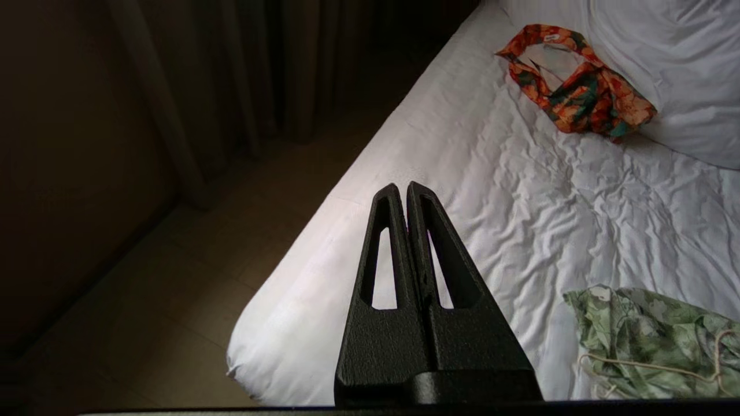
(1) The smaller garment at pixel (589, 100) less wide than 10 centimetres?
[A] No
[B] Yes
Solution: [A] No
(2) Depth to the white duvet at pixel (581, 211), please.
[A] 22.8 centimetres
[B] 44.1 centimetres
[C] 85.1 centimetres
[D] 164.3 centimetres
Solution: [C] 85.1 centimetres
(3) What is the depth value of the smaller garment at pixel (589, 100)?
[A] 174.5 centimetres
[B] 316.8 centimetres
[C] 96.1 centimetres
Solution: [C] 96.1 centimetres
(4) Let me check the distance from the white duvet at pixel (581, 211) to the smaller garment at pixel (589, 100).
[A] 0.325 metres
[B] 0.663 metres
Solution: [A] 0.325 metres
